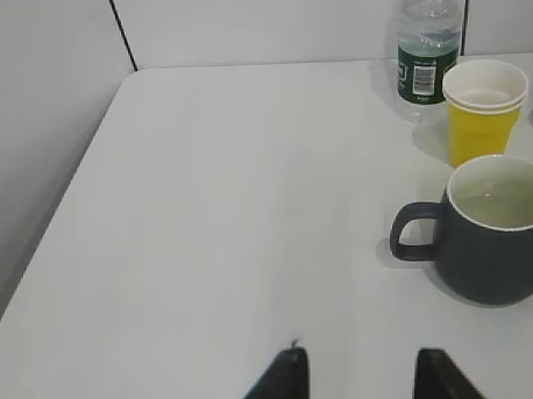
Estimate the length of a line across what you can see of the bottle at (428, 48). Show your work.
True size ≈ 5.5 cm
Edge pixels: (398, 45), (457, 51)
Apparent size = √((457 − 398)² + (51 − 45)²) = 59 px
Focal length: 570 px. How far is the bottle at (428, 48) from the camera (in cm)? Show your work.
Depth = focal length × true size / apparent size = 570 × 5.5 / 59 = 53.1 cm
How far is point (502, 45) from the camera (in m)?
0.669
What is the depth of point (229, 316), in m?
0.422
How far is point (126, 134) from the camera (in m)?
0.589
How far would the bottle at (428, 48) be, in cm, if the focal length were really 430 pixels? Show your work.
Depth = focal length × true size / apparent size = 430 × 5.5 / 59 = 40.1 cm
